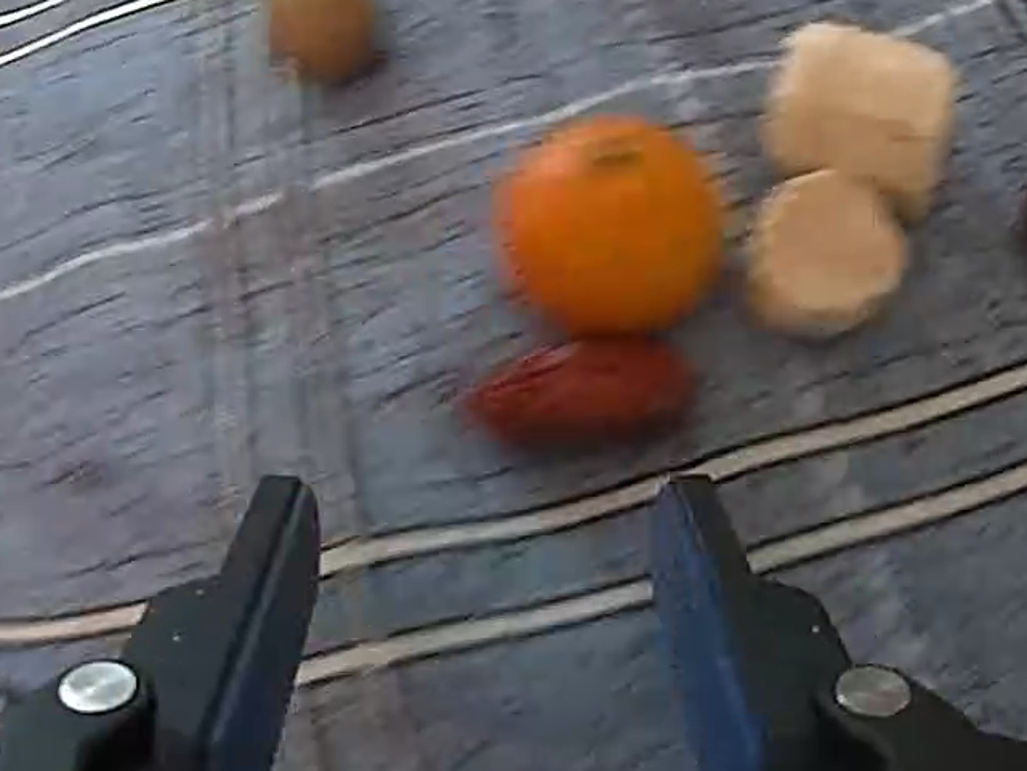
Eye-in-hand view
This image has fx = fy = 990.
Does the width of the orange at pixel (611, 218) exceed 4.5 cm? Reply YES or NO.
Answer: NO
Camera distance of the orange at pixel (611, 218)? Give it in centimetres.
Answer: about 13.4 cm
